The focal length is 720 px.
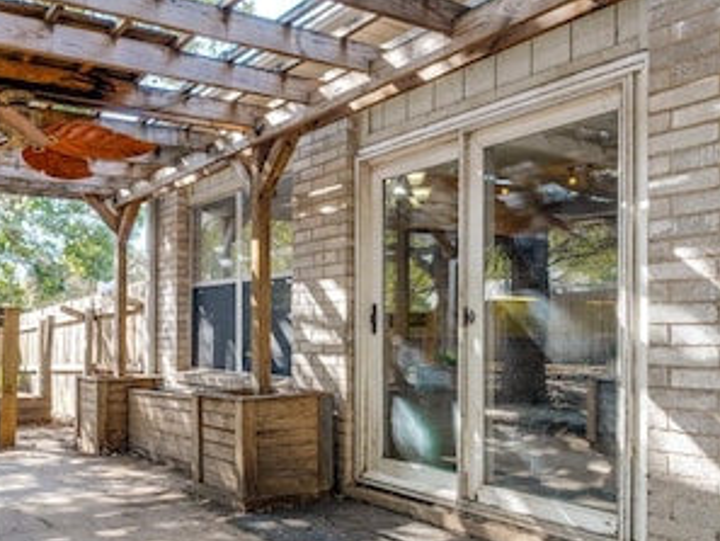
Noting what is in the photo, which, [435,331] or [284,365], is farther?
[284,365]

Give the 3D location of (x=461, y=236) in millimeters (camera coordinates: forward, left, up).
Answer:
(4394, -561, 182)

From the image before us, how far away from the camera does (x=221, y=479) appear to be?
4678 mm

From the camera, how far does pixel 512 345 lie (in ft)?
13.5

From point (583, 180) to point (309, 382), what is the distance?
2.40 m

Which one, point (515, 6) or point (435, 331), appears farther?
point (435, 331)

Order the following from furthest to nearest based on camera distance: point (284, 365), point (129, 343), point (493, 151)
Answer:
point (129, 343)
point (284, 365)
point (493, 151)

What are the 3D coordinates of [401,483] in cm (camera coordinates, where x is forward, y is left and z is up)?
(464, -25, -139)

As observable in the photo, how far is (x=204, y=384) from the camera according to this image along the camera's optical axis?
22.1 ft

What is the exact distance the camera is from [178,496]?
4.78 m

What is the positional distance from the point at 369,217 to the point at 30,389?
284 inches

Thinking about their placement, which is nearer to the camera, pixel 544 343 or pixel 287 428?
pixel 544 343

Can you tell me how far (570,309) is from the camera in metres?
3.85

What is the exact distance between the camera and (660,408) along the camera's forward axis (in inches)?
131

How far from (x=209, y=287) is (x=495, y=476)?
382 cm

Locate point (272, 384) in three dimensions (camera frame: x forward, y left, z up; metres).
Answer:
(5.53, 0.70, -0.90)

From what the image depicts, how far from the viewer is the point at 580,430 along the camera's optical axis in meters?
3.80

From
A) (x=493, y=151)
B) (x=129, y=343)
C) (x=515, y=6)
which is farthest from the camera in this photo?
(x=129, y=343)

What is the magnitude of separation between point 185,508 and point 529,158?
9.72 ft

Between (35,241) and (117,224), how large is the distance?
29.5ft

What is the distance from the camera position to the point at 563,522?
3765mm

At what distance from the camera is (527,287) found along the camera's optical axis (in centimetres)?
405

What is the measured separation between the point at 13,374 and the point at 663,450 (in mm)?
5934
